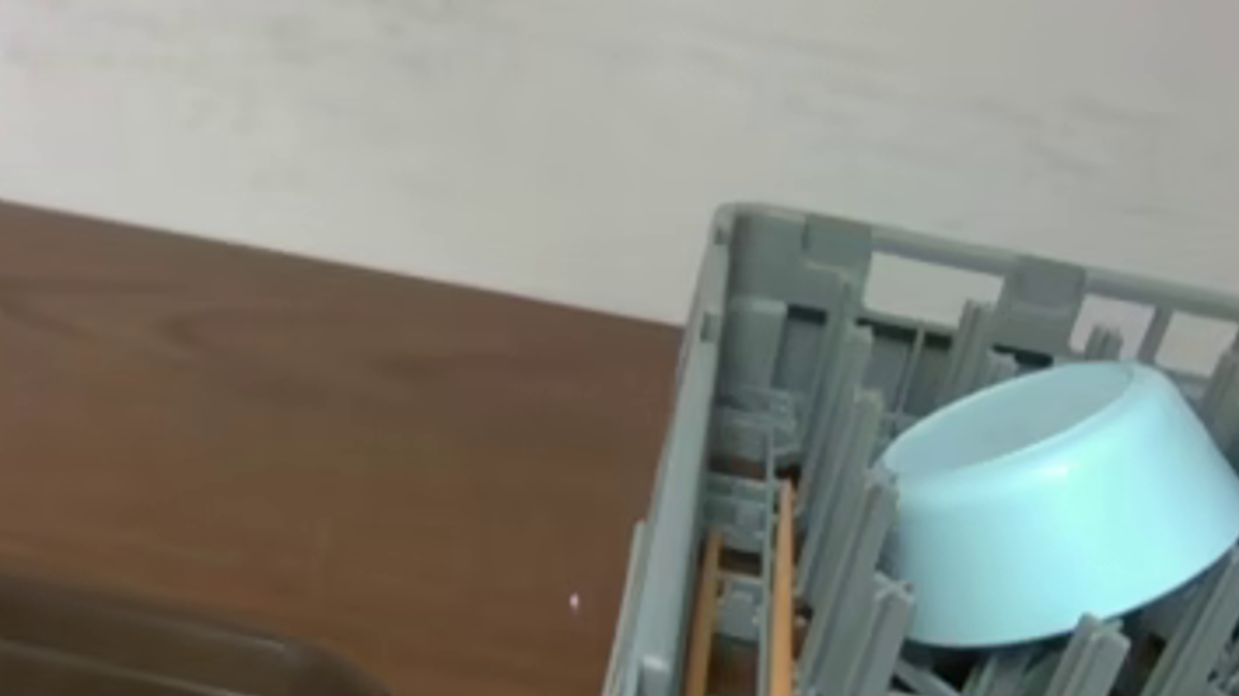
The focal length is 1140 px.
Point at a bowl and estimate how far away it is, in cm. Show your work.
Position in the image: (1076, 501)
Edge pixels: (891, 555), (1213, 448)
Apparent size = sqrt((1213 - 891)^2 + (555 - 448)^2) = 339 px
Physical size: about 9.7 cm
Depth = focal length * physical size / apparent size = 1140 * 9.7 / 339 = 32.6 cm
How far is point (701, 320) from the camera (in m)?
0.377
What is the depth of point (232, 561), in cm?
38.6
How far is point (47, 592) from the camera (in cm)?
33.8
